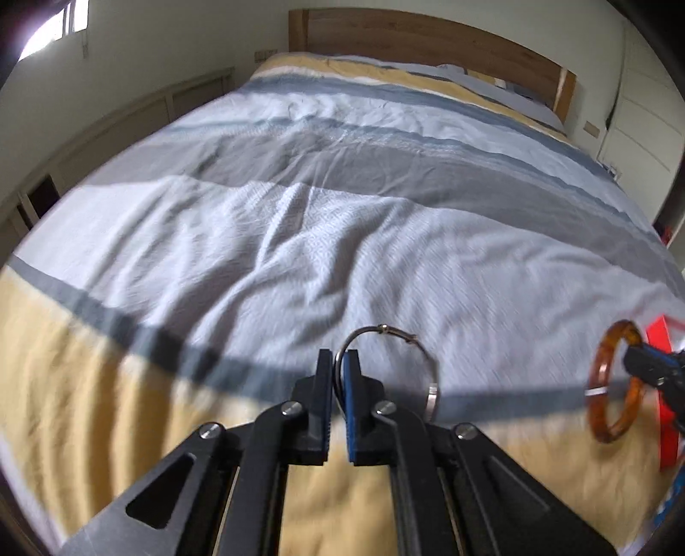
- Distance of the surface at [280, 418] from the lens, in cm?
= 7.3
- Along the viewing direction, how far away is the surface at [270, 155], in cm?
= 30.0
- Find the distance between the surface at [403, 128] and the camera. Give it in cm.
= 41.5
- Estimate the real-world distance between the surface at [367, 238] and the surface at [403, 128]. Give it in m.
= 0.342
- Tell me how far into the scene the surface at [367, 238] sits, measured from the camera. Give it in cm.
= 21.0
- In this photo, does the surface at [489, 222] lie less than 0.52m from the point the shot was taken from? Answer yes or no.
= yes
